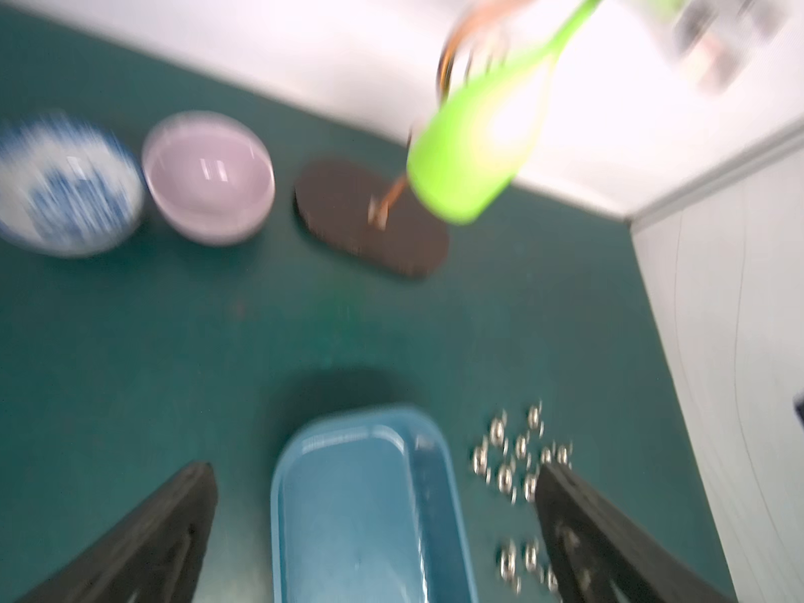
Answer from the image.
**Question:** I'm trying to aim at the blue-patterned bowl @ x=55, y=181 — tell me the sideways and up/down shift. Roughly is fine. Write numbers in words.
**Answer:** Left by twelve inches, then up by one inch.

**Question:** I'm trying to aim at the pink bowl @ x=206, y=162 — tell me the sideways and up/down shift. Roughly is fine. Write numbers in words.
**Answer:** Left by seven inches, then up by two inches.

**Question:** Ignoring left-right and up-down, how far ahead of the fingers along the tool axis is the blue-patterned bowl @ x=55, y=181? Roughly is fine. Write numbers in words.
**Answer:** Ten inches.

